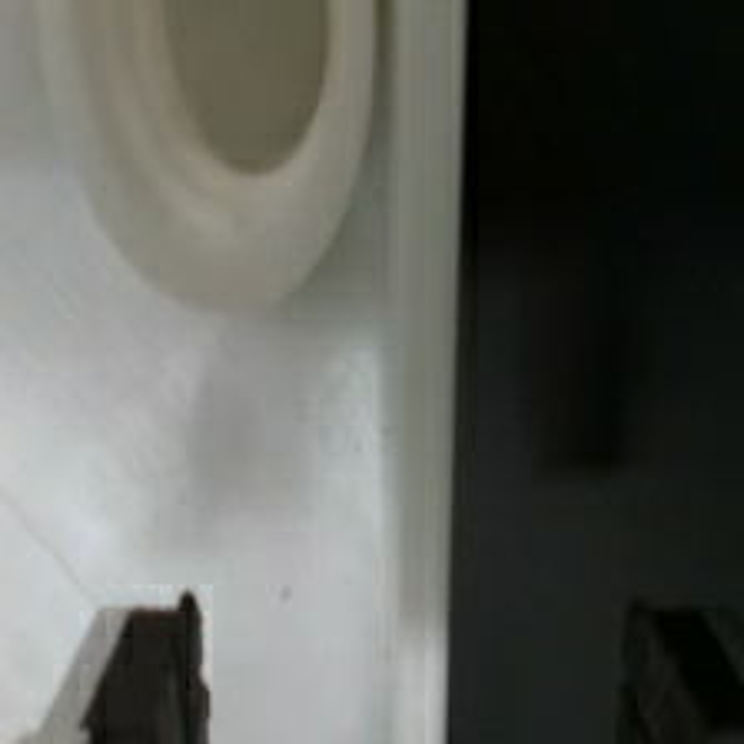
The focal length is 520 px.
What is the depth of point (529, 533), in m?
0.101
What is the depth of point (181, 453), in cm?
9.3
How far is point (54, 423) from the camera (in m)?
0.090
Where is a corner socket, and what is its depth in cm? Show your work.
Location: (234, 134)
Edges: (71, 156), (363, 156)
Size in pixels = 363 - 71 = 292 px
Real size ≈ 4.3 cm
Distance from the camera = focal length · real size / size in pixels = 520 · 4.3 / 292 = 7.7 cm
